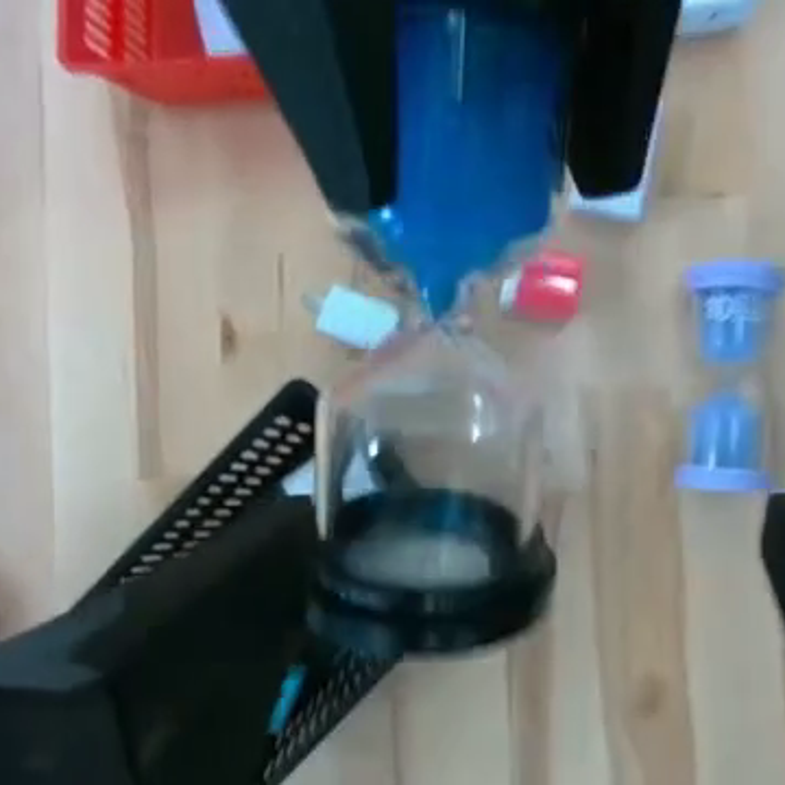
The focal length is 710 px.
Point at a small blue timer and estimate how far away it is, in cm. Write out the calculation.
Pixel: (738, 284)
Edge pixels: (725, 490), (738, 259)
Size in the image = sqrt((738 - 725)^2 + (490 - 259)^2) = 231 px
Real size: about 9.7 cm
Depth = focal length * real size / size in the image = 710 * 9.7 / 231 = 29.8 cm
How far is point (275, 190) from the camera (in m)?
0.347
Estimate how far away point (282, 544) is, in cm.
9.1
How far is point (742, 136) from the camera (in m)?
0.341
